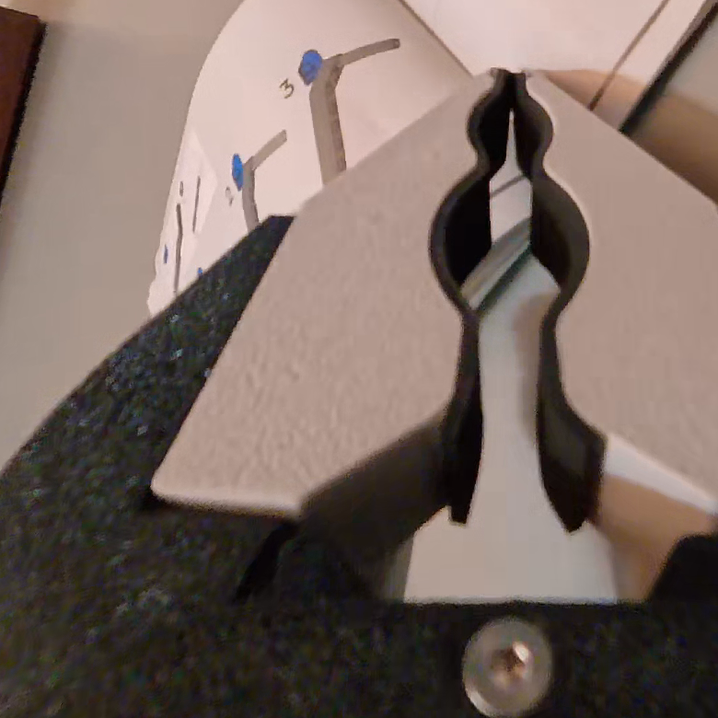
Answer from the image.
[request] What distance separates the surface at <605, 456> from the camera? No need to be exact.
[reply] It's about 7 centimetres away.
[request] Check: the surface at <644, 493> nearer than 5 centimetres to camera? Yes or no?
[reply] No
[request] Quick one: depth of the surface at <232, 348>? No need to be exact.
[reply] 8 centimetres from the camera.
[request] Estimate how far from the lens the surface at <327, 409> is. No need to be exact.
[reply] Somewhere near 8 centimetres.
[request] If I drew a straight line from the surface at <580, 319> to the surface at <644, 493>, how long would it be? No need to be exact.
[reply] approx 2 centimetres
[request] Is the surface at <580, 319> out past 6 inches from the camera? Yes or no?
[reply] No
